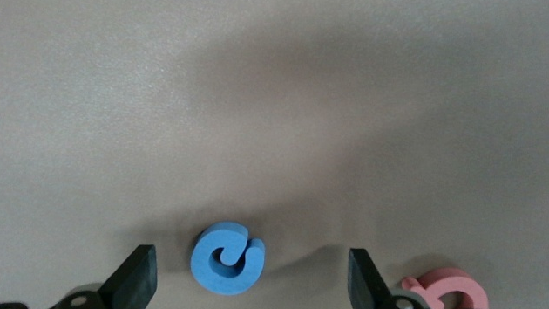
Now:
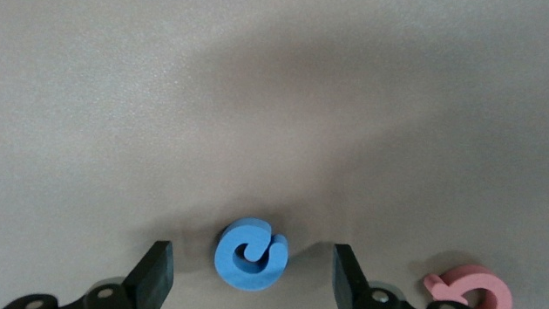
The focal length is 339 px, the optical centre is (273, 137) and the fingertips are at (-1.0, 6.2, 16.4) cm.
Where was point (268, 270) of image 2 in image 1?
[245, 274]
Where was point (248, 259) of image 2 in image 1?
[224, 263]
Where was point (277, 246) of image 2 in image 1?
[253, 250]
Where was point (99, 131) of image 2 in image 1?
[73, 135]
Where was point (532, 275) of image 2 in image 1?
[508, 277]
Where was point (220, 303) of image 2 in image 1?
[198, 306]
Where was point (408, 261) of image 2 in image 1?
[386, 264]
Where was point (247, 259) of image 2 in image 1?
[224, 263]
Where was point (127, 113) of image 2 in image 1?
[102, 116]
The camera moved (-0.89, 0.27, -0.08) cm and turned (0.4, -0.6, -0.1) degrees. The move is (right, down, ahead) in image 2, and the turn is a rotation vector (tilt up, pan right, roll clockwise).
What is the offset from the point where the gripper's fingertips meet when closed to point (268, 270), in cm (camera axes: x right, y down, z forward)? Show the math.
In image 1: (245, 274)
Lens distortion: small
Without the rotation = (245, 274) rotated by (-0.4, 0.6, 0.1) degrees = (248, 277)
Parallax in x = 248 - 268 = -20 px
Pixels from centre = 248 - 273 = -25 px
Depth = (focal length × move right - pixels from centre × move ahead) / parallax = (339 × (-0.89) - (-25) × (-0.08)) / (-20) = (-301.71 - 2) / (-20) = -303.71 / (-20) = 15.2 cm
Right of the camera = (x - centre x) × depth / focal length = (268 - 273) × 15.2 / 339 = -0.2 cm
Down from the camera = (y - centre y) × depth / focal length = (270 - 137) × 15.2 / 339 = 6.0 cm
Offset = (right, down, depth) - fingertips = (-0.2, 6.0, 15.2) - (-1.0, 6.2, 16.4) = (0.8, -0.2, -1.2) cm
Would the fingertips close on that exact spot? yes
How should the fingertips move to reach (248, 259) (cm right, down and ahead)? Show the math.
In image 1: (224, 263)
Lens distortion: small
Without the rotation = (224, 263) rotated by (-0.4, 0.6, 0.1) degrees = (227, 265)
Parallax in x = 227 - 248 = -21 px
Pixels from centre = 227 - 273 = -46 px
Depth = (focal length × move right - pixels from centre × move ahead) / parallax = (339 × (-0.89) - (-46) × (-0.08)) / (-21) = (-301.71 - 3.68) / (-21) = -305.39 / (-21) = 14.5 cm
Right of the camera = (x - centre x) × depth / focal length = (248 - 273) × 14.5 / 339 = -1.1 cm
Down from the camera = (y - centre y) × depth / focal length = (259 - 137) × 14.5 / 339 = 5.2 cm
Offset = (right, down, depth) - fingertips = (-1.1, 5.2, 14.5) - (-1.0, 6.2, 16.4) = (-0.1, -1.0, -1.9) cm
Would the fingertips close on that exact spot? maybe
